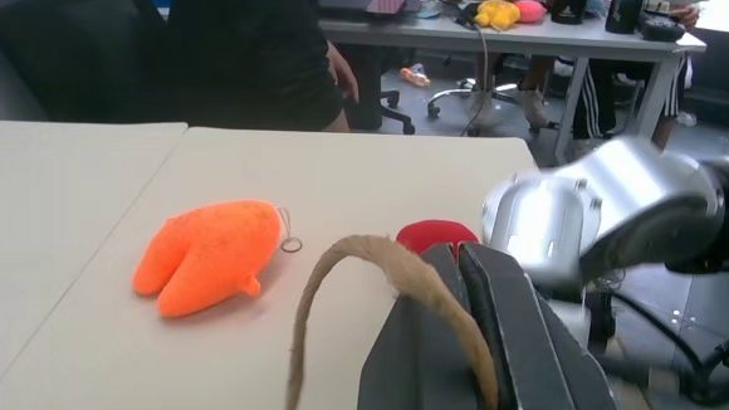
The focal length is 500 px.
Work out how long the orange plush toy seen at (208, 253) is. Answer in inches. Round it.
Approximately 5 in.
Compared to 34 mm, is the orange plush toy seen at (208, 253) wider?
yes
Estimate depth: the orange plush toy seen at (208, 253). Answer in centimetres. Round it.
39 cm from the camera.
